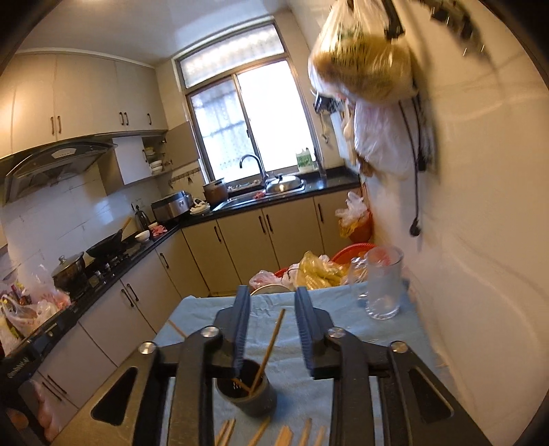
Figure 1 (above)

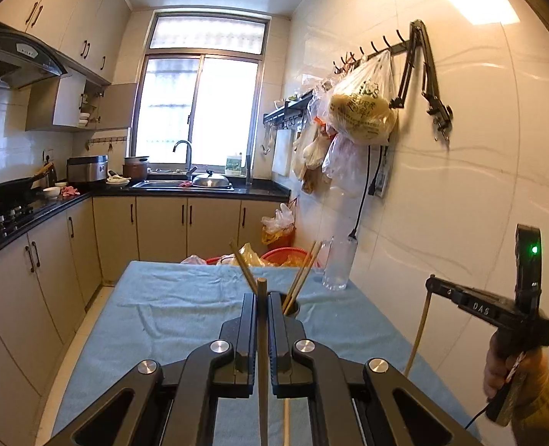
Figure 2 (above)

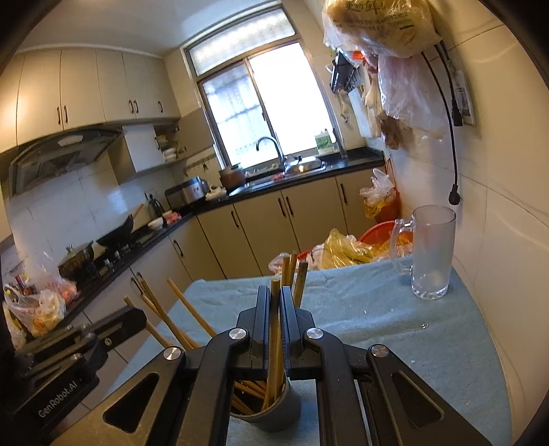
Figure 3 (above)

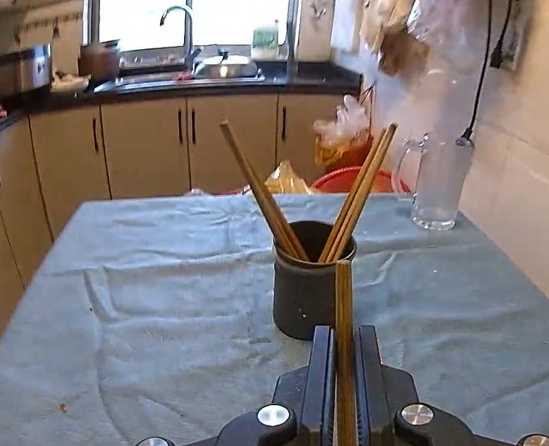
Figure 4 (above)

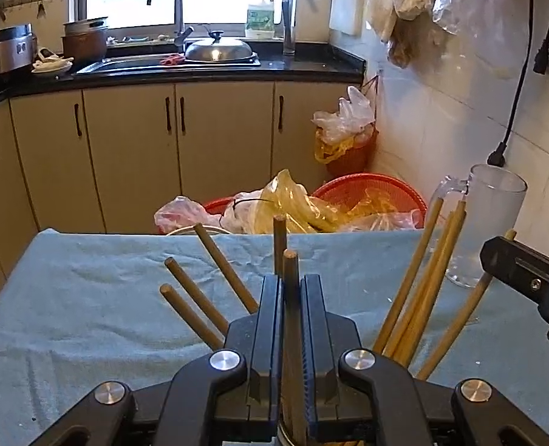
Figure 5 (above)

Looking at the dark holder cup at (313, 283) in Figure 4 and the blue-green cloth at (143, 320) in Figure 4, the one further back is the blue-green cloth.
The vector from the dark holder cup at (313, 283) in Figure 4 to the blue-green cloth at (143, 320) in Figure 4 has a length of 8.0 in.
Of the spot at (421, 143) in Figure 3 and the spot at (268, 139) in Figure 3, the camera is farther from the spot at (268, 139) in Figure 3.
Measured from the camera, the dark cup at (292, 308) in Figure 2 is 16.7 in away.
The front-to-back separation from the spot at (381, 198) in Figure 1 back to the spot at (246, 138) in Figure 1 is 41.0 in.
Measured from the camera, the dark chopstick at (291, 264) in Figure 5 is 4.9 in away.
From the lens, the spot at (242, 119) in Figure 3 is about 72.8 in away.
